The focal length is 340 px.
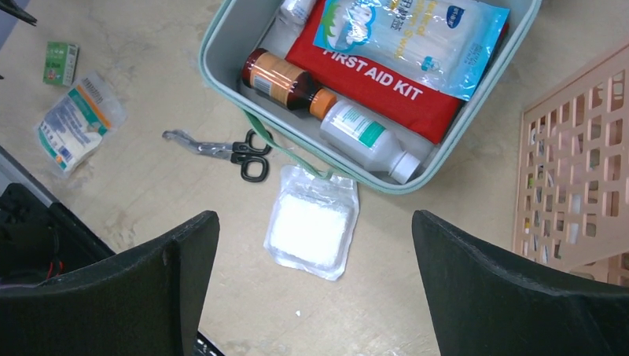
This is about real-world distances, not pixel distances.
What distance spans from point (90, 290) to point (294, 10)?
359 millimetres

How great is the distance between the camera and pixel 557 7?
13.48 inches

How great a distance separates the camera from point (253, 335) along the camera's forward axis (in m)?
0.389

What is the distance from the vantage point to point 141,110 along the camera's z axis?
0.444 m

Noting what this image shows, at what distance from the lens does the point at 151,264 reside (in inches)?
3.55

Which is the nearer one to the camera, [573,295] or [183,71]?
[573,295]

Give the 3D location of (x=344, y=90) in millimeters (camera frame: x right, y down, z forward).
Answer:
(32, -92, 363)

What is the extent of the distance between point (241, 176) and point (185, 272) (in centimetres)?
29.4

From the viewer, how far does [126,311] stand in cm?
7.8

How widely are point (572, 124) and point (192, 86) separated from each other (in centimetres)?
39.6

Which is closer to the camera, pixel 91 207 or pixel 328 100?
pixel 328 100

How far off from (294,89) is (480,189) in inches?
8.46

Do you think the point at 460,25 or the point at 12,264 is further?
the point at 12,264

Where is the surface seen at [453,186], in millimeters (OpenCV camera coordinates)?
(144, 9, 352)

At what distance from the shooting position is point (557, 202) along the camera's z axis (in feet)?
0.833

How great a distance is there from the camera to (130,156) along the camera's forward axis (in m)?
0.443

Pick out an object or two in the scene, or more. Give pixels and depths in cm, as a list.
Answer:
- brown bottle [281,75]: 34.7 cm
- white bottle [364,137]: 32.3 cm
- blue-white packet [411,27]: 33.2 cm

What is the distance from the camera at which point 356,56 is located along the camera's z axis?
361 mm
